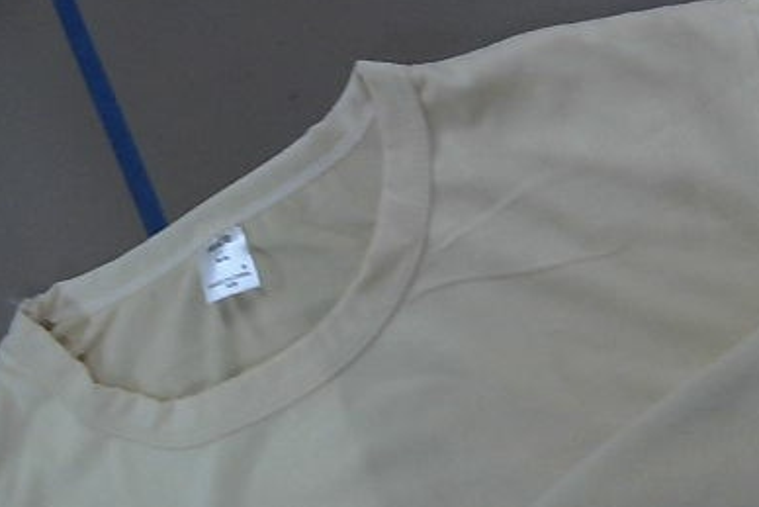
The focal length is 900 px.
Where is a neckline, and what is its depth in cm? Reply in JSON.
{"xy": [380, 92], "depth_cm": 35.6}
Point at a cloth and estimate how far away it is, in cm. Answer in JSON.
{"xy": [607, 353], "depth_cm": 31.0}
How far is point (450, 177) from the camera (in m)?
0.339
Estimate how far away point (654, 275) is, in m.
0.307
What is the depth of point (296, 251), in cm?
35.9
